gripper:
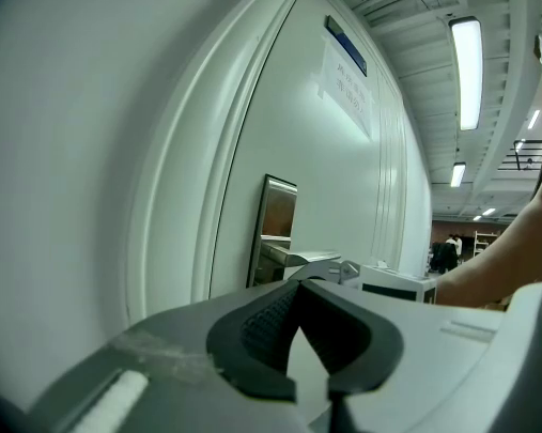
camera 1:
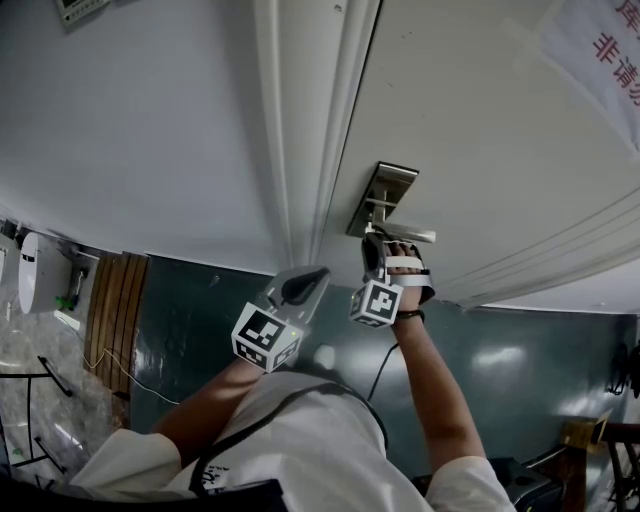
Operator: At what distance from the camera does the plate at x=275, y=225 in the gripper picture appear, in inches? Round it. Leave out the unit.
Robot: 11
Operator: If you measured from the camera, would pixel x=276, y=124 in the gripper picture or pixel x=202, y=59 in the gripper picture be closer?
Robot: pixel x=202, y=59 in the gripper picture
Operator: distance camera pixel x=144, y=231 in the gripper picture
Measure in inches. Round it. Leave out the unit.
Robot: 6
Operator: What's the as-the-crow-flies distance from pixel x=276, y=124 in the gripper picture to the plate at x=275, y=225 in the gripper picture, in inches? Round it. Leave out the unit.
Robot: 7
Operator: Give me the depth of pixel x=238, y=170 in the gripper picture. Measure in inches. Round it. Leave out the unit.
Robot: 9
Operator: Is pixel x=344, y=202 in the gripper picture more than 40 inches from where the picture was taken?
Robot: no
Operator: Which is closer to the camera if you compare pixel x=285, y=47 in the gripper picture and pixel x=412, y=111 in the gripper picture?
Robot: pixel x=285, y=47 in the gripper picture
